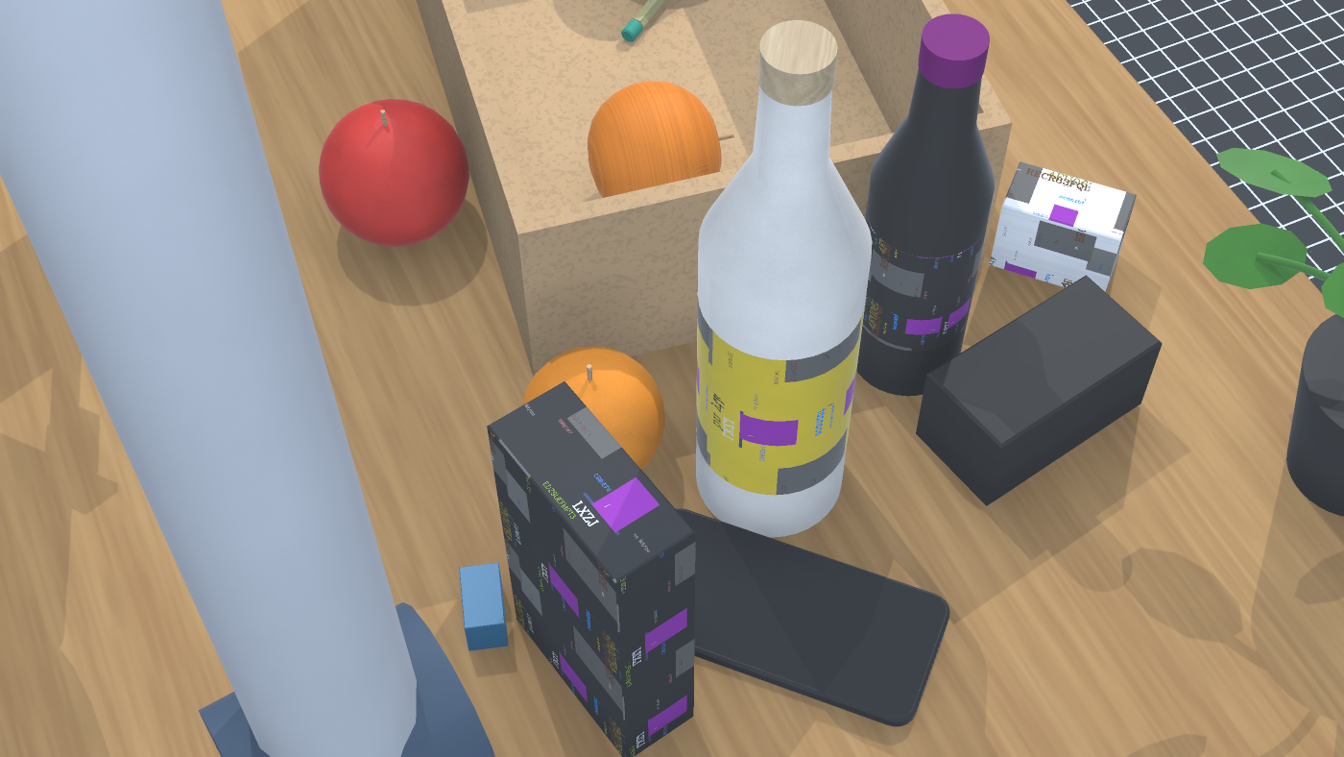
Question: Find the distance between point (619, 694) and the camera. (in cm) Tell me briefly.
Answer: About 78.9 cm from the camera.

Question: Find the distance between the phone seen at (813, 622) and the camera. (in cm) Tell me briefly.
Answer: About 87.7 cm from the camera.

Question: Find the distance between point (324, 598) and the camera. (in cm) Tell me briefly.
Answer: About 60.8 cm from the camera.

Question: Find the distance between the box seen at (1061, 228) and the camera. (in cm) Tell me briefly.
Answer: About 97.4 cm from the camera.

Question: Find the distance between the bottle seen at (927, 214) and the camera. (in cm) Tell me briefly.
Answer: About 85.2 cm from the camera.

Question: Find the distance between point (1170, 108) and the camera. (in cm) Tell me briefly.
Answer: About 195.8 cm from the camera.

